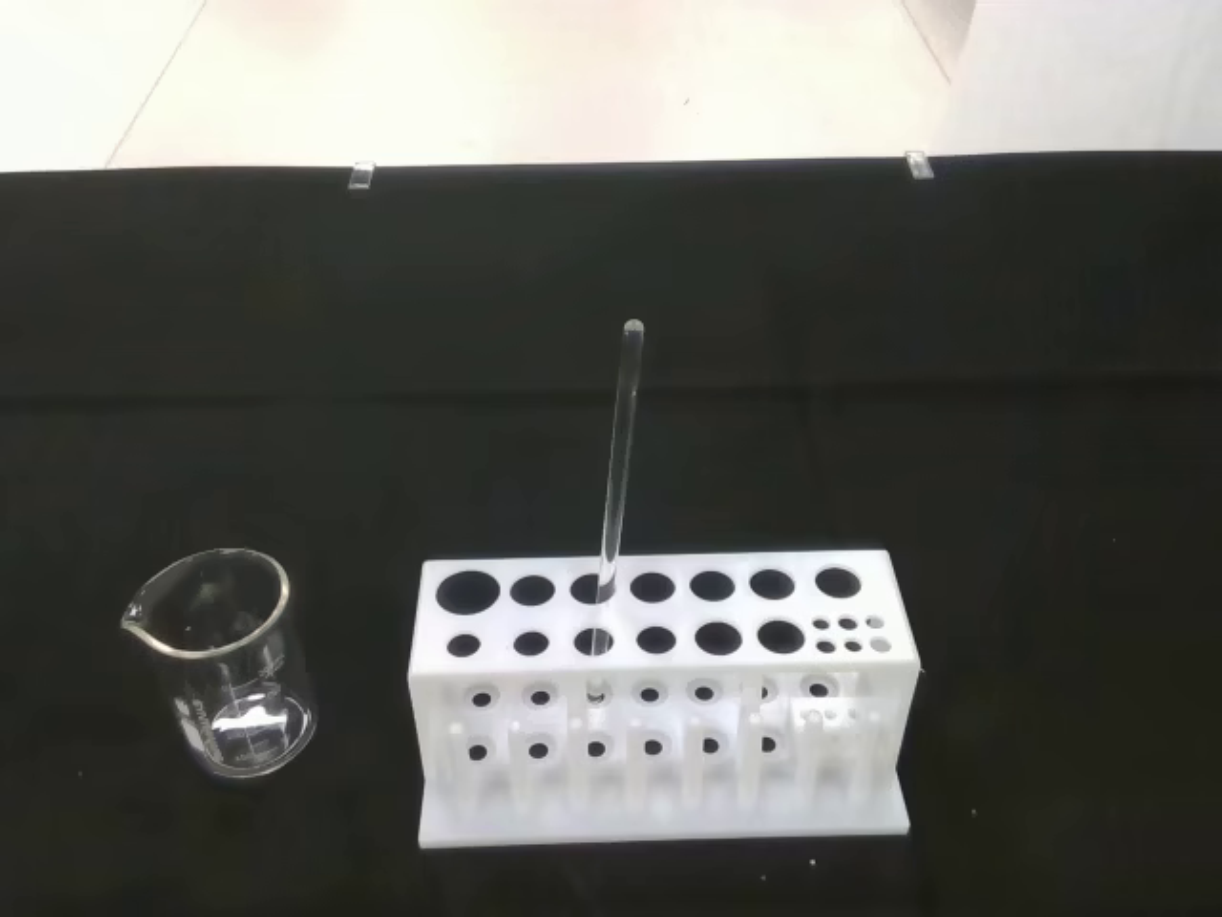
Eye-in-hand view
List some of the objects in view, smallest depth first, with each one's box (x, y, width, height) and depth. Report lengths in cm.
glass stirring rod: [588, 319, 57, 384], 43.6 cm
white test tube rack: [409, 550, 511, 298], 53.0 cm
glass beaker: [120, 548, 197, 231], 57.7 cm

